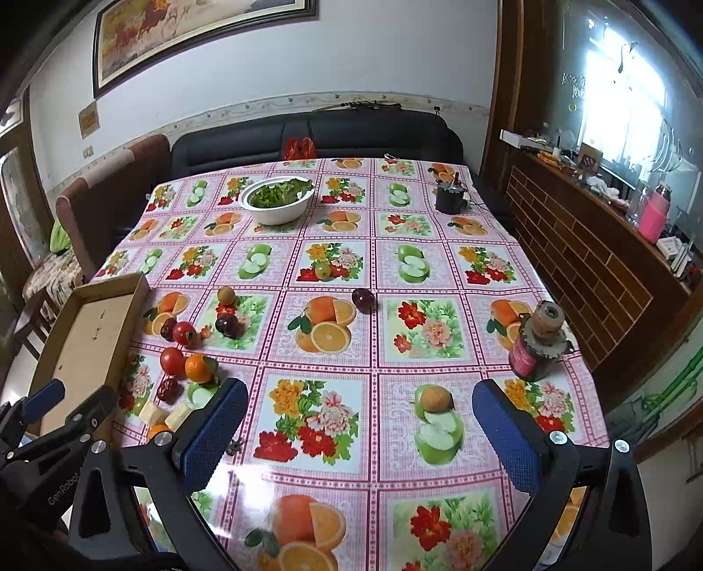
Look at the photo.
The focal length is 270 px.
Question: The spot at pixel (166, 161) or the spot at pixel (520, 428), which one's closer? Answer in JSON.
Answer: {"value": "spot at pixel (520, 428)"}

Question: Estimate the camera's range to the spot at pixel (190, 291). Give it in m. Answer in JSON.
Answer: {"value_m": 0.359}

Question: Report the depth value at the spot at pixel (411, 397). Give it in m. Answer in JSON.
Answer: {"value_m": 0.254}

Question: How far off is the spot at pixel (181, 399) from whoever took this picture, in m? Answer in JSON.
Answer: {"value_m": 0.239}

